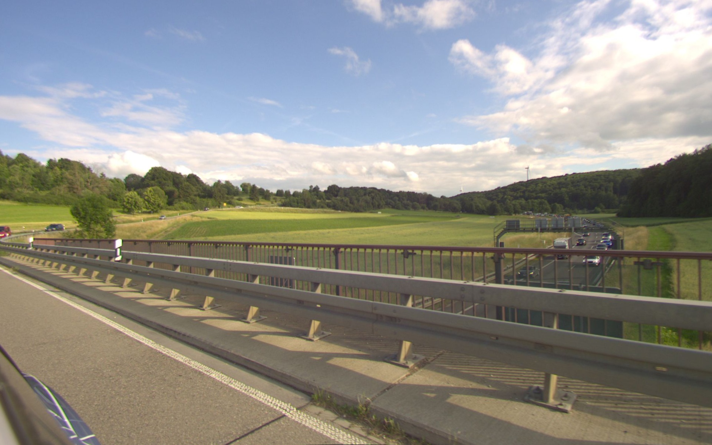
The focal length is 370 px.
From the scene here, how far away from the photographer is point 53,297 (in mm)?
8297

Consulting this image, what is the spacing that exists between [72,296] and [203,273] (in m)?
3.18

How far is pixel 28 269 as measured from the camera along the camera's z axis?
15.4 m

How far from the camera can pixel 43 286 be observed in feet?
34.8

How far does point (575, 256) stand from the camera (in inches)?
139

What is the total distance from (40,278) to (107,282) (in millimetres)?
3952

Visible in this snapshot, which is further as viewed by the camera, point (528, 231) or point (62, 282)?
point (528, 231)

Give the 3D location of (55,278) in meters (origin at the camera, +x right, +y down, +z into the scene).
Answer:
(-9.20, 1.74, 11.55)

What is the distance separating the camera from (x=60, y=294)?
9005 millimetres

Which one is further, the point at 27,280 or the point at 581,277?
the point at 27,280

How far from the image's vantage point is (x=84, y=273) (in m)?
11.6

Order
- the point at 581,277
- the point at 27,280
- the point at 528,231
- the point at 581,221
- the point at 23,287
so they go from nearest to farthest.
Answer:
the point at 581,277 < the point at 23,287 < the point at 27,280 < the point at 581,221 < the point at 528,231

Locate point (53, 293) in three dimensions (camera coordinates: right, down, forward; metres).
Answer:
(-7.32, 1.73, 9.11)

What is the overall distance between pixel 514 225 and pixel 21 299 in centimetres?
5147

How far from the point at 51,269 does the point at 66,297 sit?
7.49 meters

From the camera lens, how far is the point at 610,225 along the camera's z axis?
4292 centimetres

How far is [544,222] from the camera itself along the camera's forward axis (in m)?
48.1

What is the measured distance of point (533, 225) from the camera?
48.7m

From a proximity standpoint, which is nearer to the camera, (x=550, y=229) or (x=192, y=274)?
(x=192, y=274)

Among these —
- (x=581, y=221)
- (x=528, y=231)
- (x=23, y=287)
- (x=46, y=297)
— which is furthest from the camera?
(x=528, y=231)

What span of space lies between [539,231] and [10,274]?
164 feet

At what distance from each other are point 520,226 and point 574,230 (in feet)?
21.4

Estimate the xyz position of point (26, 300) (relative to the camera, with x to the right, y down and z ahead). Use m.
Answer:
(-7.11, 1.69, 8.13)
